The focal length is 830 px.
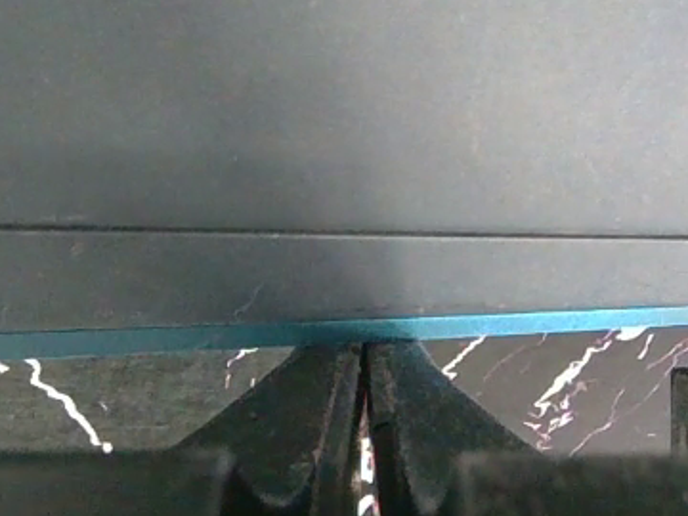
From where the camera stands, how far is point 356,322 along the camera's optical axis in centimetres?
11.4

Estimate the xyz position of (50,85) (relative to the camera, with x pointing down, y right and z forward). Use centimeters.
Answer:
(-1.6, -2.8, 7.9)

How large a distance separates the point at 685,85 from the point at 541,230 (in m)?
0.03

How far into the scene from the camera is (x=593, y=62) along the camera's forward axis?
0.09m

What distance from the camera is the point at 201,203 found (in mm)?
93

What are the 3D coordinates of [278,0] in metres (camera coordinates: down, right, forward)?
(-0.025, -0.006, 0.078)

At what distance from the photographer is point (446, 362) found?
0.671ft

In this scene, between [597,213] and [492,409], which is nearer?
[597,213]

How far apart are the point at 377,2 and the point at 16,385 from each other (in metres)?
0.12

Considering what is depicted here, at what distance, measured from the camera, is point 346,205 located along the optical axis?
0.10 metres

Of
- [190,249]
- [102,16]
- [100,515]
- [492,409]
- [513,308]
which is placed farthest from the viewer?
[492,409]

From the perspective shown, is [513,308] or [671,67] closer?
[671,67]

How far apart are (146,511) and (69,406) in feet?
0.49

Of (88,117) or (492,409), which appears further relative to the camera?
(492,409)

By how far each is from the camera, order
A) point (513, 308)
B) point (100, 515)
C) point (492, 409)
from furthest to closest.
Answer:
point (492, 409) → point (513, 308) → point (100, 515)

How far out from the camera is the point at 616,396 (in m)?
0.25

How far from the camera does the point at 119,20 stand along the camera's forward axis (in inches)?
2.98

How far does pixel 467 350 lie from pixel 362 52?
5.13 inches

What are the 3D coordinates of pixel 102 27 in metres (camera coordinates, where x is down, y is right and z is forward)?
(-0.021, -0.022, 0.076)

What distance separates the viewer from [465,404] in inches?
3.75

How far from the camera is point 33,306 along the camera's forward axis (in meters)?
0.10
